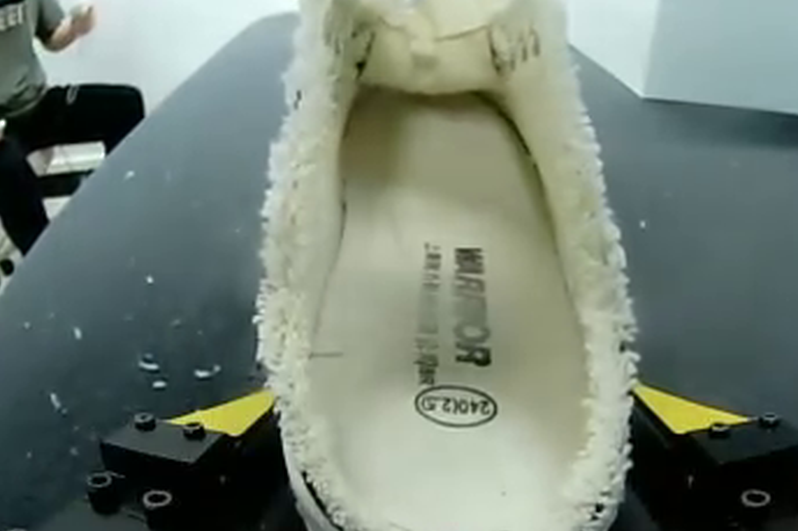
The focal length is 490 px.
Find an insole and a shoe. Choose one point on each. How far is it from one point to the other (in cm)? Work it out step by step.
Insole: at (446, 374), depth ≈ 10.6 cm
Shoe: at (446, 321), depth ≈ 11.9 cm
Difference across the image ≈ 1.0 cm
Depth difference = 11.9 − 10.6 = 1.3 cm
Straight-line distance = √(difference across the image² + depth difference²) = √(1.0² + 1.3²) = 1.6 cm
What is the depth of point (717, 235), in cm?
21.0
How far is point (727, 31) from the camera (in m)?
0.34
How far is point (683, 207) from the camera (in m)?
0.23
